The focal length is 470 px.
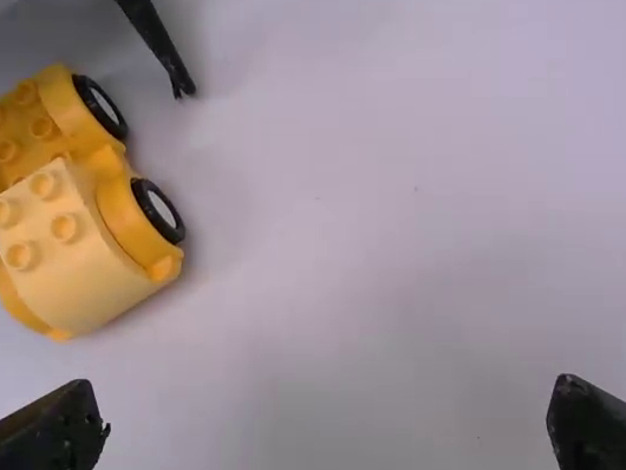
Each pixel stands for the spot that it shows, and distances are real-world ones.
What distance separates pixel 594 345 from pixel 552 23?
0.12 metres

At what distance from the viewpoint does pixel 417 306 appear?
0.17 meters

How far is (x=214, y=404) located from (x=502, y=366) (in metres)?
0.10

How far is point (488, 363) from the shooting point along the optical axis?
0.523 feet

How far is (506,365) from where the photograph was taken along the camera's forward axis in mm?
159

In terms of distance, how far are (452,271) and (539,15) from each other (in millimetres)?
105

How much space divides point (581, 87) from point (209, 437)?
0.19 m

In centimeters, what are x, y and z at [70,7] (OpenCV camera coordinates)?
(-10.6, -9.9, 20.2)

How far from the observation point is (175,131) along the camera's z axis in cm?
18.7

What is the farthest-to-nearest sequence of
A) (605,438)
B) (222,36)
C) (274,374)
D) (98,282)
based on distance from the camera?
(222,36)
(274,374)
(98,282)
(605,438)

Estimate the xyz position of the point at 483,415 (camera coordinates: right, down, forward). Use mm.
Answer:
(59, 62, 157)

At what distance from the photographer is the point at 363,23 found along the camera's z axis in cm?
18.5

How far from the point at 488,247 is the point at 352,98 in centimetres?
7.6

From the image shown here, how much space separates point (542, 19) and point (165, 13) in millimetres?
153

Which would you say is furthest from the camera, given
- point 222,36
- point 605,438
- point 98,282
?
point 222,36

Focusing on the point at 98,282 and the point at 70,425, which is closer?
the point at 70,425

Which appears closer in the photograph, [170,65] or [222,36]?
[170,65]

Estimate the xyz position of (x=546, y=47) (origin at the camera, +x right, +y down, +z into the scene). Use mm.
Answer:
(89, -72, 174)

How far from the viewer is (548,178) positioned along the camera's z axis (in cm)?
16.7

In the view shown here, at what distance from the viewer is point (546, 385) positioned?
15.6cm

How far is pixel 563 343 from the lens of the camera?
0.16 meters

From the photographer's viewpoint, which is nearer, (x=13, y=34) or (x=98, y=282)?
(x=98, y=282)

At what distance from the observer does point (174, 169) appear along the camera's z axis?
18.4 cm
